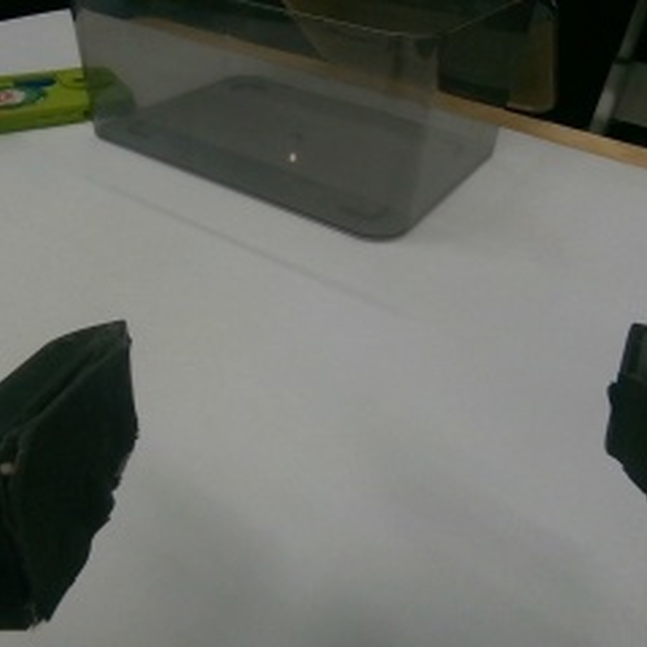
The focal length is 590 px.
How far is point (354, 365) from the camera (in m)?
0.229
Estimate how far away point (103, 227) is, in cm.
29.5
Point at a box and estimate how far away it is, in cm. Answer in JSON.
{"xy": [276, 93], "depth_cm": 27.9}
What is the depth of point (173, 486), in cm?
18.2
